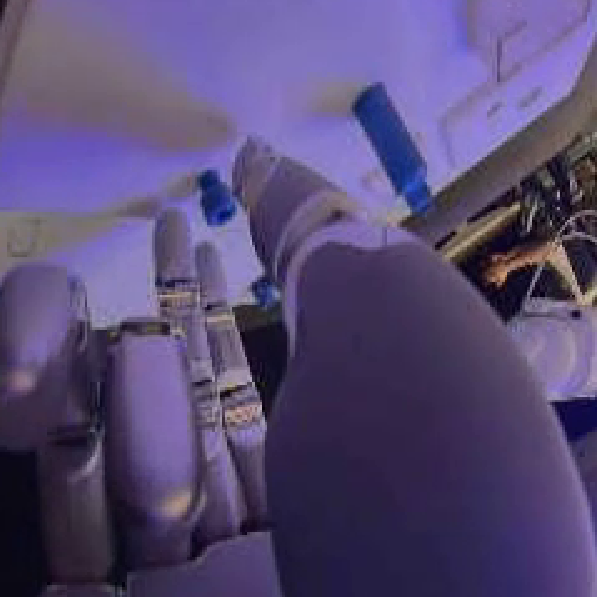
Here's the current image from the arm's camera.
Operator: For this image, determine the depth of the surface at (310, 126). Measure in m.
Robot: 0.158 m
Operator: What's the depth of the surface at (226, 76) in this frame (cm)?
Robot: 11.0 cm
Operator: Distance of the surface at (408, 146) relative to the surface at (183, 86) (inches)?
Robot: 3.4 in
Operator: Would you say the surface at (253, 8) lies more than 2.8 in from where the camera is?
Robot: yes
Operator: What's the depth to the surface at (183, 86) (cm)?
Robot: 10.4 cm
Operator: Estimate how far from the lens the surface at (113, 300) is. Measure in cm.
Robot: 18.7 cm
